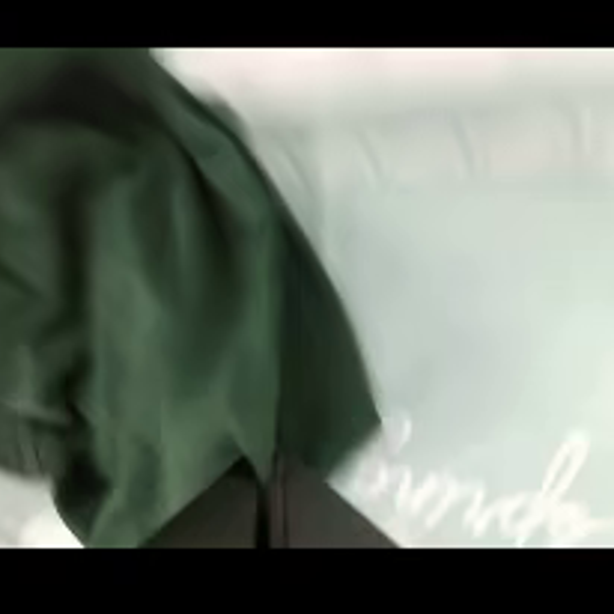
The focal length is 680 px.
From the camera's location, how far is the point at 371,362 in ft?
0.956

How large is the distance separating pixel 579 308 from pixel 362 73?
0.379ft

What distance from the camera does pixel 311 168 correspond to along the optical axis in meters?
0.287

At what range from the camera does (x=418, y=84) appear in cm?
25.0

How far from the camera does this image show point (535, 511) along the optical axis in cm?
26.3

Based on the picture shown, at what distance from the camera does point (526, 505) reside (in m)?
0.264

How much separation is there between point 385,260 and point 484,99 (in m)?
0.070

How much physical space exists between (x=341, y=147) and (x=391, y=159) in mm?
23

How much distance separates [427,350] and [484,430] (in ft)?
0.124

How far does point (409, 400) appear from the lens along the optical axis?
0.284m

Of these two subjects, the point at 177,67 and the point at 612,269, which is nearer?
the point at 612,269

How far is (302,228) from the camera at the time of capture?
0.297 m

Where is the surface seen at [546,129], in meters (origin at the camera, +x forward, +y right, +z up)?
(0.230, 0.077, 0.057)

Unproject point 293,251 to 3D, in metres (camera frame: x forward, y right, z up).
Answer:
(0.298, -0.006, 0.024)

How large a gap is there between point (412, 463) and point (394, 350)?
4.9cm

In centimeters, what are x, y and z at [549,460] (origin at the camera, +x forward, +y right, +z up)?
(25.6, 8.9, -5.7)

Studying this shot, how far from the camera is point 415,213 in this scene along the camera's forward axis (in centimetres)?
26.5

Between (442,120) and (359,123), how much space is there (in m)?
0.034

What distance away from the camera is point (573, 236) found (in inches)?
9.22
